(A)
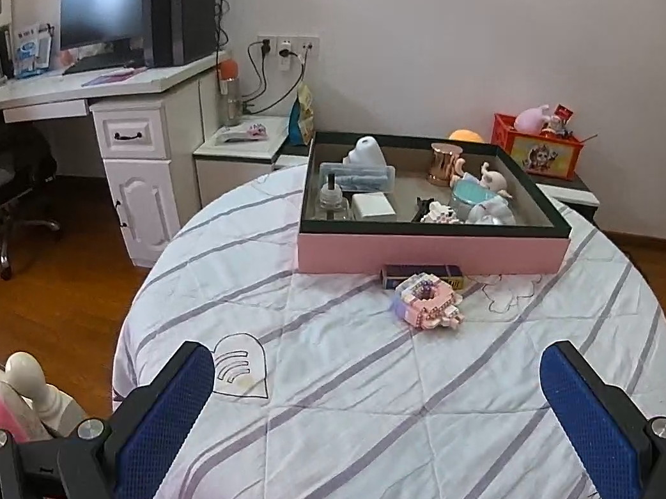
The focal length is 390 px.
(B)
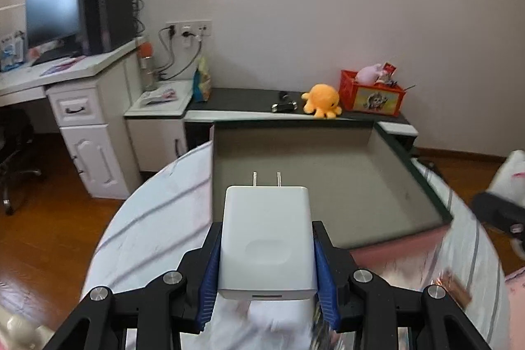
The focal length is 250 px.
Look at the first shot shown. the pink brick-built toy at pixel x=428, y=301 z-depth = 33 centimetres
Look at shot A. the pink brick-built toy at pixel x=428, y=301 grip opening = 6 centimetres
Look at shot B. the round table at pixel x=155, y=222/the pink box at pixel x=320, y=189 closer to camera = the round table
